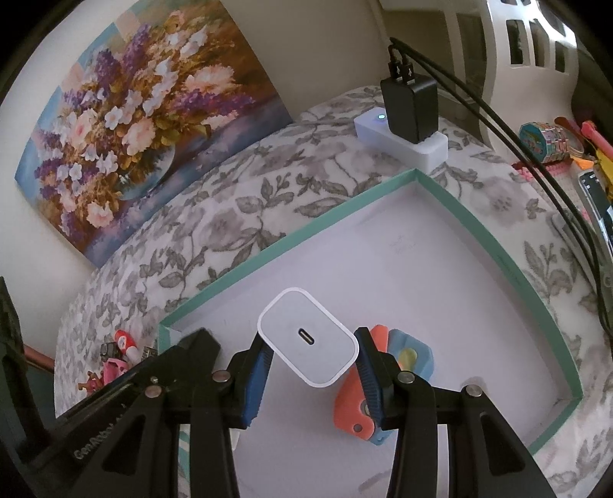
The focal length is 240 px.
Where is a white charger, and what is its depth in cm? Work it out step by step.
Location: (299, 329)
Opposite edges: (270, 302), (344, 372)
Span in the image = sqrt((344 - 270)**2 + (372 - 302)**2) = 102 px
Actual span ~ 4.2 cm
Depth = focal length * actual span / span in the image = 240 * 4.2 / 102 = 9.9 cm
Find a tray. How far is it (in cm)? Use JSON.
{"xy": [401, 256], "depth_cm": 17.3}
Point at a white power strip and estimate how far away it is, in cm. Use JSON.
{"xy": [426, 154], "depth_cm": 18.8}
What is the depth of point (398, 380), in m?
0.073
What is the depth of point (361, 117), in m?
0.242
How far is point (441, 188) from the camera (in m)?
0.158
